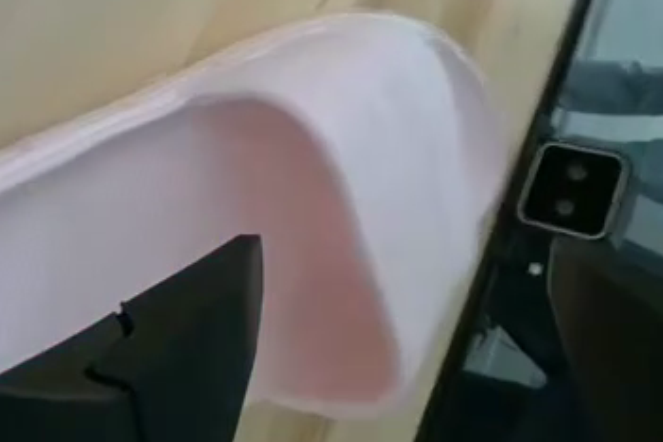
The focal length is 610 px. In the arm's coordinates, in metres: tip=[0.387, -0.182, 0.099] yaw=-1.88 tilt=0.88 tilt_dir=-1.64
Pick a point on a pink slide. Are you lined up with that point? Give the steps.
Pink slide: pixel (316, 142)
Going straight down, the gripper lands at: (201, 208)
Offset right in the picture ≈ 0.009 m
Offset up in the picture ≈ 0.018 m
Picture right, in the arm's axes = (cos(yaw), sin(yaw)) = (cos(-1.88), sin(-1.88)) = (-0.304, -0.953)
Picture up, in the arm's axes = (-sin(yaw), cos(yaw)) = (0.953, -0.304)
Move = offset right × picture right + offset up × picture up = 0.009 × (-0.304, -0.953) + 0.018 × (0.953, -0.304) = (0.014, -0.014) m
Target = tip + move = (0.387, -0.182) + (0.014, -0.014) = (0.401, -0.196) m
Length of the move = √(0.014² + (-0.014)²) = 0.01980 m
Lined up (within 0.02 m)? 0.01980 < 0.02, so yes
